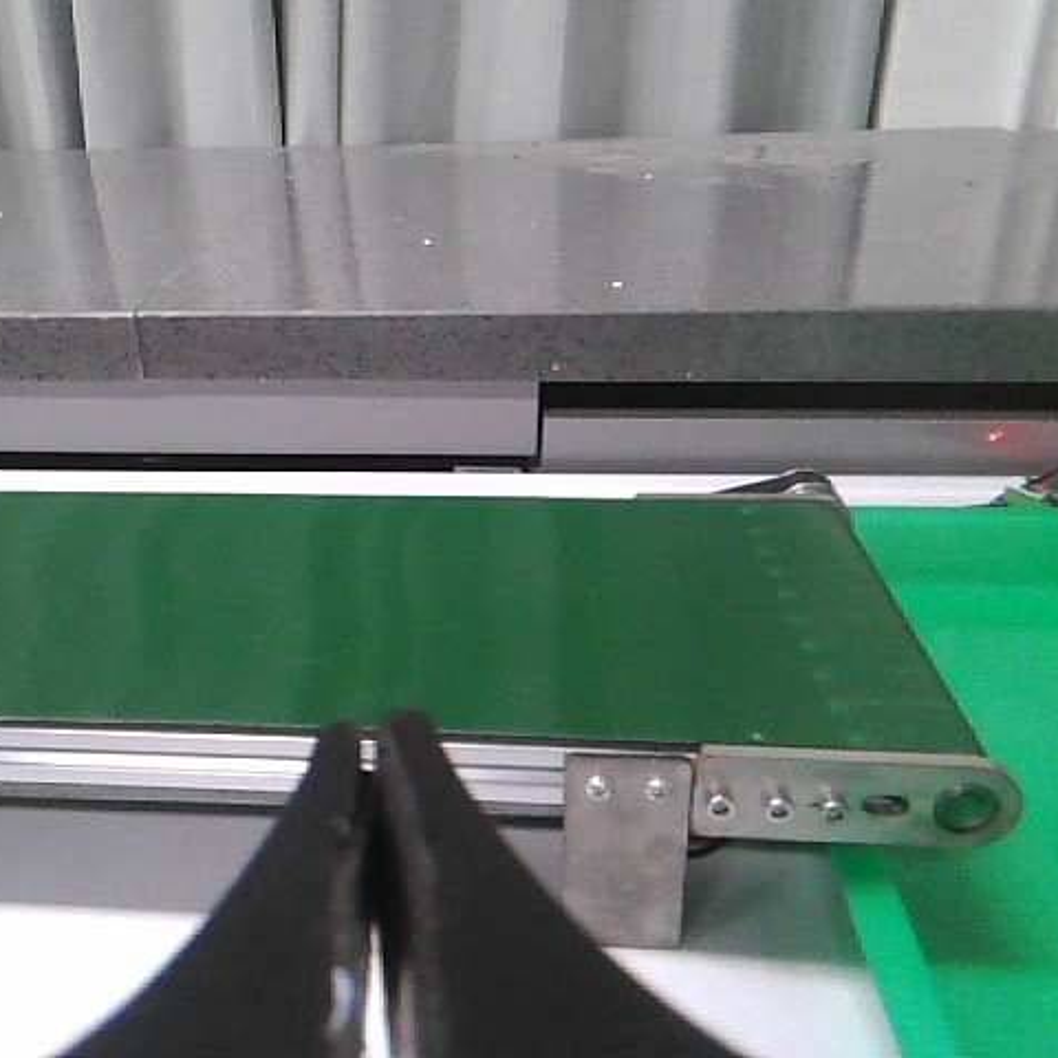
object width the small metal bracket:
3.2 cm.
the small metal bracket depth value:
29.3 cm.
